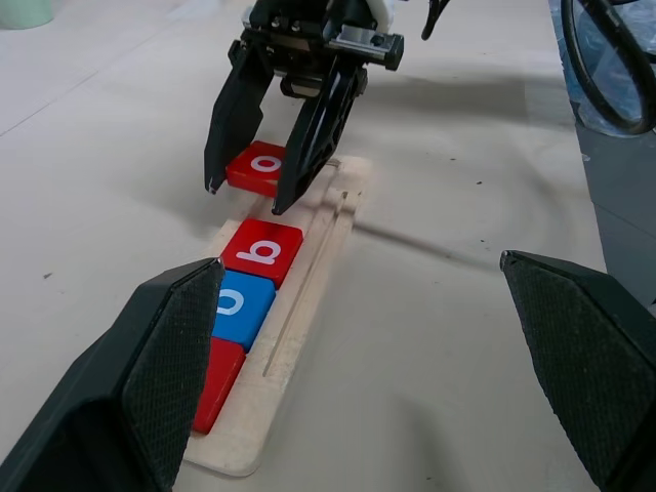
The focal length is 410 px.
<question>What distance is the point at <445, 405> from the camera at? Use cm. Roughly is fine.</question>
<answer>14 cm</answer>
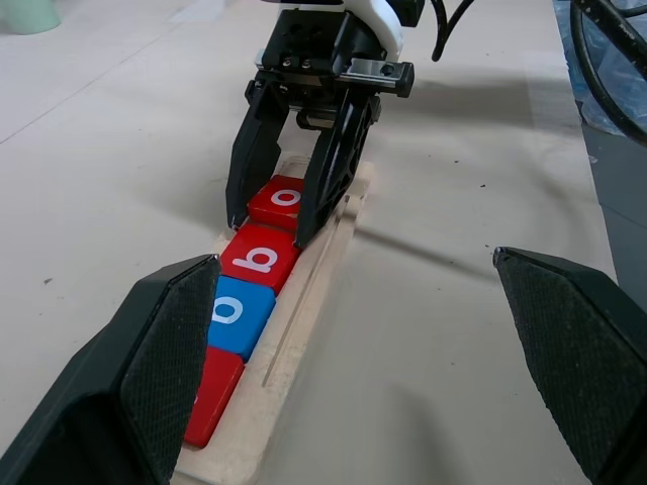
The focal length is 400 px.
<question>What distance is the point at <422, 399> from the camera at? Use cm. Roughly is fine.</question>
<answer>14 cm</answer>
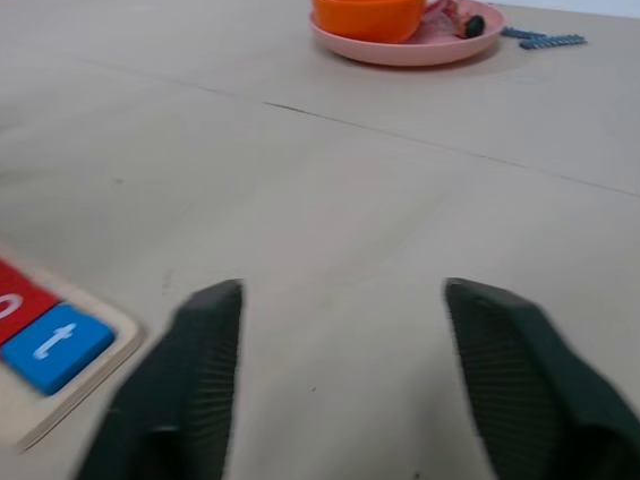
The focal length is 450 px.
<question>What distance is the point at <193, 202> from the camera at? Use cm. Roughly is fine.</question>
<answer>24 cm</answer>
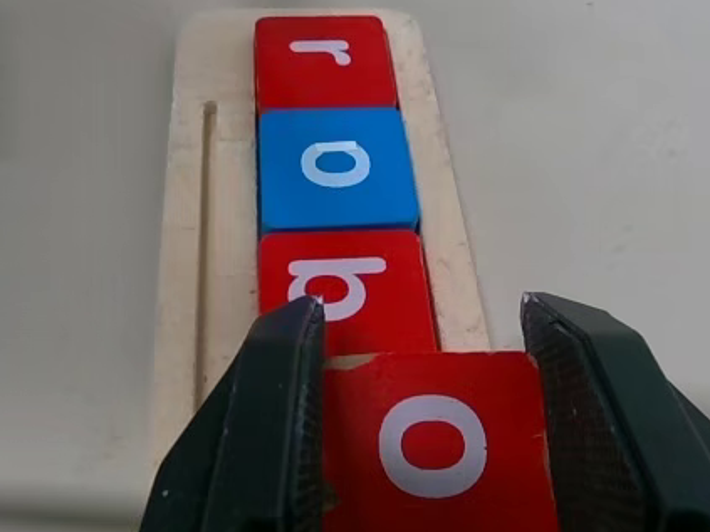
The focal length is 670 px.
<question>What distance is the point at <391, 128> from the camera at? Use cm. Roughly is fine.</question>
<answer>14 cm</answer>
